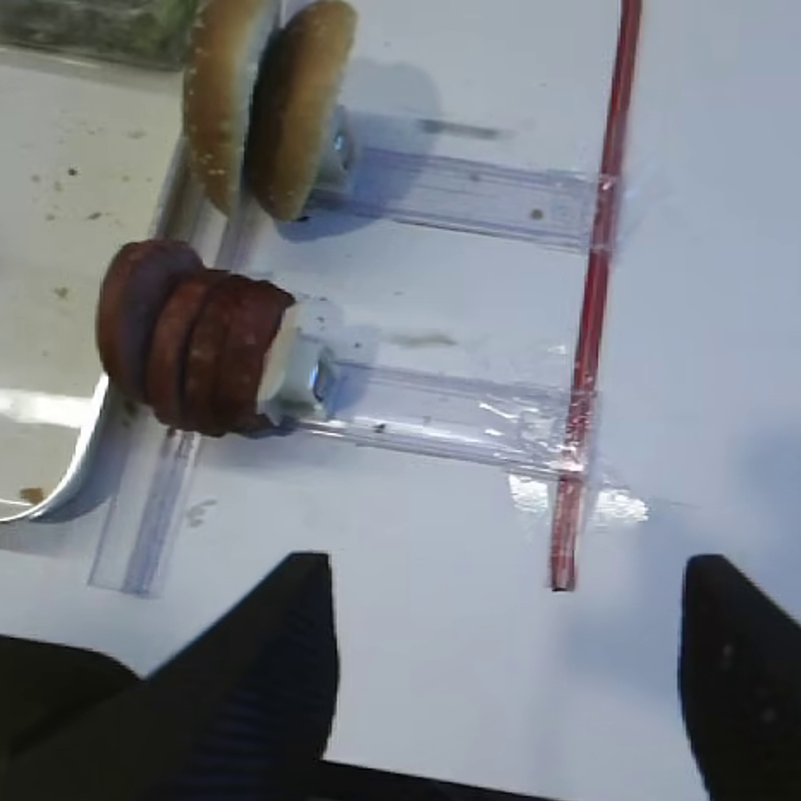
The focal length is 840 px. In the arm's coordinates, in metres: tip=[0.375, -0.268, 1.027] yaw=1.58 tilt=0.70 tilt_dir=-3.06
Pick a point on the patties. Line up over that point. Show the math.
Patties: at (196, 336)
Going straight down, the gripper lands at: (536, 645)
Error right in the image ≈ -0.124 m
Error up in the image ≈ 0.108 m
Image right, in the arm's axes = (cos(yaw), sin(yaw)) = (cos(1.58), sin(1.58)) = (-0.009, 1.000)
Image up, in the arm's axes = (-sin(yaw), cos(yaw)) = (-1.000, -0.009)
Move = error right × image right + error up × image up = -0.124 × (-0.009, 1.000) + 0.108 × (-1.000, -0.009) = (-0.107, -0.125) m
Target = tip + move = (0.375, -0.268) + (-0.107, -0.125) = (0.268, -0.393) m
Length of the move = √((-0.107)² + (-0.125)²) = 0.165 m
Lined up to begin with (within 0.02 m)? 0.165 ≥ 0.02, so no
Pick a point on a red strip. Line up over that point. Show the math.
Red strip: at (592, 293)
Going straight down, the gripper lands at: (536, 645)
Error right in the image ≈ 0.025 m
Error up in the image ≈ 0.155 m
Image right, in the arm's axes = (cos(yaw), sin(yaw)) = (cos(1.58), sin(1.58)) = (-0.009, 1.000)
Image up, in the arm's axes = (-sin(yaw), cos(yaw)) = (-1.000, -0.009)
Move = error right × image right + error up × image up = 0.025 × (-0.009, 1.000) + 0.155 × (-1.000, -0.009) = (-0.155, 0.024) m
Target = tip + move = (0.375, -0.268) + (-0.155, 0.024) = (0.220, -0.244) m
Length of the move = √((-0.155)² + 0.024²) = 0.157 m
Lined up to begin with (within 0.02 m)? 0.157 ≥ 0.02, so no
